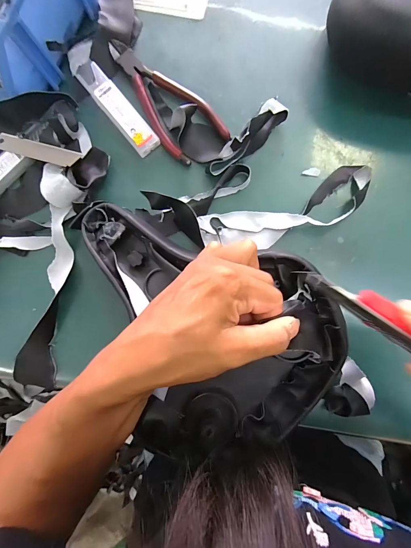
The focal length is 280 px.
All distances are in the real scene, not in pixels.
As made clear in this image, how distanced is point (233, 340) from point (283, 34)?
1.038ft

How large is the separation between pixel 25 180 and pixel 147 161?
0.432 feet

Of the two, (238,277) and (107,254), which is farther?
(107,254)

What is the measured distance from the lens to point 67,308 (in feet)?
0.963

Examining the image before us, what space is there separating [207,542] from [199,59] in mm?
391

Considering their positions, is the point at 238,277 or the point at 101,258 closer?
the point at 238,277

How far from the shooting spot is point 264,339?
16.5 centimetres

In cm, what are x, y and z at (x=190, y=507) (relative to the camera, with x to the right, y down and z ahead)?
(-0.8, 12.1, 14.7)

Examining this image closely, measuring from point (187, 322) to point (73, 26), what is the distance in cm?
35.3

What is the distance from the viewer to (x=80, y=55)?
0.987ft

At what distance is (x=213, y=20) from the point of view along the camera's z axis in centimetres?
30.3

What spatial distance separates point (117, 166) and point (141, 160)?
2.7 cm

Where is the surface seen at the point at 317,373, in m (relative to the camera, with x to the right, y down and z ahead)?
(0.091, 0.081, 0.231)

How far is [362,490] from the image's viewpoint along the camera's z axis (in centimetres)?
30.0

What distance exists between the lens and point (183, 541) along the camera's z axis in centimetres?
13.3

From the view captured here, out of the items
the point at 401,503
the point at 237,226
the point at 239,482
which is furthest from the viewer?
the point at 401,503

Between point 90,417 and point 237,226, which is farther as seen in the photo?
point 237,226

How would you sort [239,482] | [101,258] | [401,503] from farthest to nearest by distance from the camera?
[401,503], [101,258], [239,482]

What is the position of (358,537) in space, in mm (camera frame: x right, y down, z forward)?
(82, 141, 152)

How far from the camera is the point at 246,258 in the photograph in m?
0.196

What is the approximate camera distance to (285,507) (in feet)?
0.505

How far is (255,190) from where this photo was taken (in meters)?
0.285

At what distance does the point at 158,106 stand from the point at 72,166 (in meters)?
0.110
